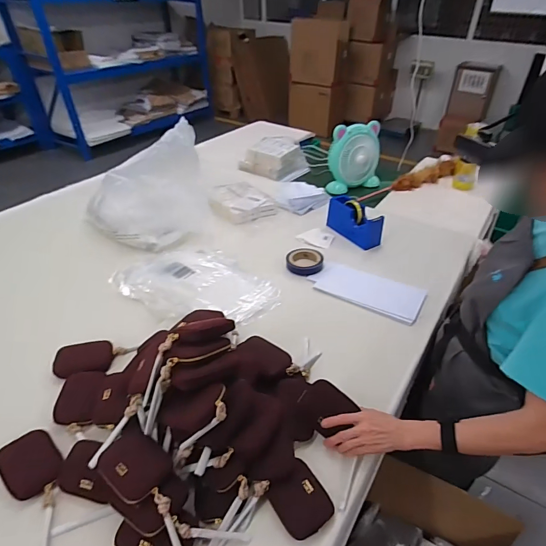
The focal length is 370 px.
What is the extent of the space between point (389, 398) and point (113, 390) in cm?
55.3

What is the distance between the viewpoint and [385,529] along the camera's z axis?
0.954 metres

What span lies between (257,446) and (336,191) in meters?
1.285

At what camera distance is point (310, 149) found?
225.3cm

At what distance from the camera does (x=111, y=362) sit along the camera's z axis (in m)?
0.845

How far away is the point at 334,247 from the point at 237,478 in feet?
2.666

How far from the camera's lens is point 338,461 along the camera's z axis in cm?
63.9

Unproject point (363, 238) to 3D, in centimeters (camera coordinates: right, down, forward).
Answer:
(30.2, -11.1, 121.4)

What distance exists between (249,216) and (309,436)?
0.829 metres

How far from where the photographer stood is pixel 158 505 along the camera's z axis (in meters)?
0.530

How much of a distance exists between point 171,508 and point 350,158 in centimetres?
145.2

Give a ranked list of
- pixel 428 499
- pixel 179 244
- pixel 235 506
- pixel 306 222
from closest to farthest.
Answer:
pixel 235 506
pixel 428 499
pixel 179 244
pixel 306 222

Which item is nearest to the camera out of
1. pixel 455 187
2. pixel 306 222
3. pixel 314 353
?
pixel 314 353

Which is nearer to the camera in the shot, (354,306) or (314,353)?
(314,353)

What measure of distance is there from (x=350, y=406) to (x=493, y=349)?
0.288 m

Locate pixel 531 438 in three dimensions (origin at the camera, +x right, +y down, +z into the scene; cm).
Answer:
(39.1, 25.0, 51.9)

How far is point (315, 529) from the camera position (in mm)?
554

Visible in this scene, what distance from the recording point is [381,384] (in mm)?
782

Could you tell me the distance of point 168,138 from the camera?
1185 mm

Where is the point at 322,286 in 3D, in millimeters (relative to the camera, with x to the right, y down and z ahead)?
(144, 41, 1053)

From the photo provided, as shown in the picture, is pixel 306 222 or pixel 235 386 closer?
pixel 235 386

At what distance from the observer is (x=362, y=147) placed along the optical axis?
162.6 centimetres
